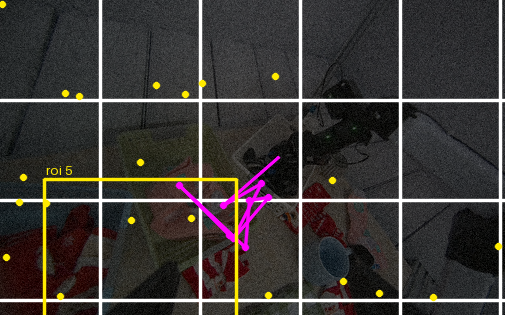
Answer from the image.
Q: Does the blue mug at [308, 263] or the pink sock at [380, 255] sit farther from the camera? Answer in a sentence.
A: Of the two, the blue mug at [308, 263] and the pink sock at [380, 255], the farther is the pink sock.
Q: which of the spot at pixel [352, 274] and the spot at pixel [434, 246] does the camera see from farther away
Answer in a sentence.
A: Of the two, the spot at pixel [352, 274] and the spot at pixel [434, 246], the farther is the spot at pixel [434, 246].
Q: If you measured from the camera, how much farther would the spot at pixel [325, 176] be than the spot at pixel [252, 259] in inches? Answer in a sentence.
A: Compared with the spot at pixel [252, 259], the spot at pixel [325, 176] is farther from the lens by 10.0 in.
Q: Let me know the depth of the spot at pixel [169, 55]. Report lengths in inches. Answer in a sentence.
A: The z-distance from the camera to the spot at pixel [169, 55] is 15.2 in.
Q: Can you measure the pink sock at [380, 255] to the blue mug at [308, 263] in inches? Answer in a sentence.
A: Measured point to point, the pink sock at [380, 255] and the blue mug at [308, 263] are 13.0 in apart.
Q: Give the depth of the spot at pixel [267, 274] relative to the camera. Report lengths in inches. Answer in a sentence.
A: The spot at pixel [267, 274] sits 16.5 in from the camera.
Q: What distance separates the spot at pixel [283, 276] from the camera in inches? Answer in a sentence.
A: The spot at pixel [283, 276] lies at roughly 17.0 in from the camera.
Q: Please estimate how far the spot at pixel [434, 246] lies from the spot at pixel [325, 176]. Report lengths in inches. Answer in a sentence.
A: The estimated distance from the spot at pixel [325, 176] to the spot at pixel [434, 246] is 17.1 in.
